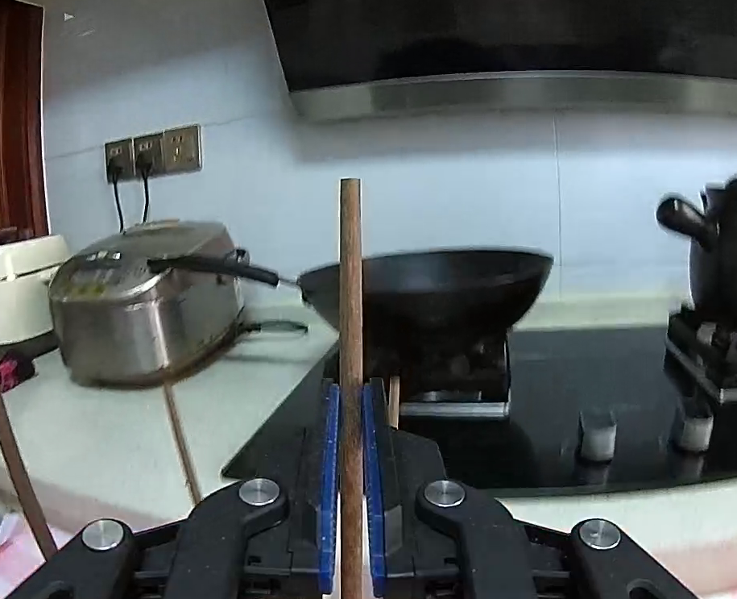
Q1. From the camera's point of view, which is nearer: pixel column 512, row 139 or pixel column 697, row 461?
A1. pixel column 697, row 461

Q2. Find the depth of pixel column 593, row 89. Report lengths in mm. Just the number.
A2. 663

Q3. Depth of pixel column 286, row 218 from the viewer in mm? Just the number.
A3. 915

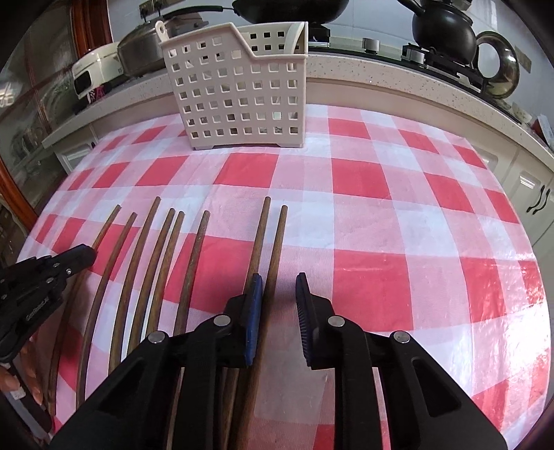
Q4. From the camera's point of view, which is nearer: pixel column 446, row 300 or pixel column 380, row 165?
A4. pixel column 446, row 300

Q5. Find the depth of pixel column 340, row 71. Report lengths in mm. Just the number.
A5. 244

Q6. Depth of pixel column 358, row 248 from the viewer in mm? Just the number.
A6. 144

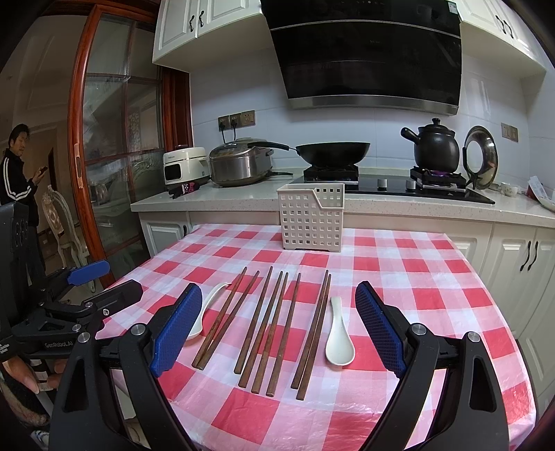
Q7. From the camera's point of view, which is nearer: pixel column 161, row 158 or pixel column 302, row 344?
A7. pixel column 302, row 344

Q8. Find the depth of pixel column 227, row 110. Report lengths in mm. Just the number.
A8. 1161

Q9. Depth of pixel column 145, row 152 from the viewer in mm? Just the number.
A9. 1087

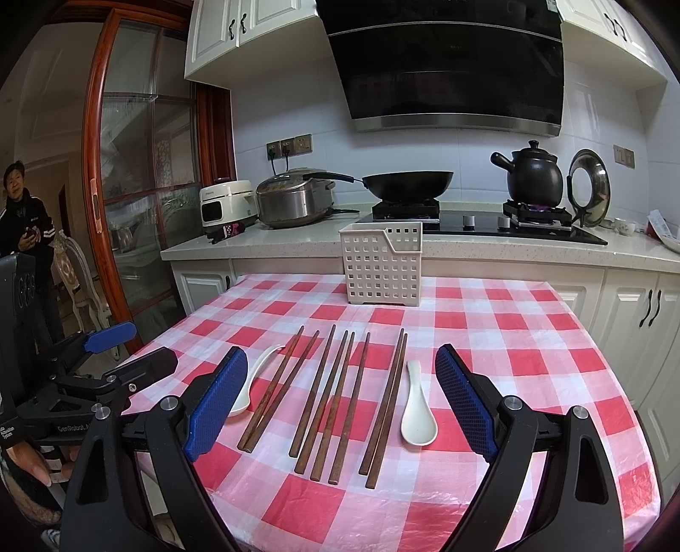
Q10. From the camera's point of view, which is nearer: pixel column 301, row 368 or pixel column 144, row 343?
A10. pixel column 301, row 368

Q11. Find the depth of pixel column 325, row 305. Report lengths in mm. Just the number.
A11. 526

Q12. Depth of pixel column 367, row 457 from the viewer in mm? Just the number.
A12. 202

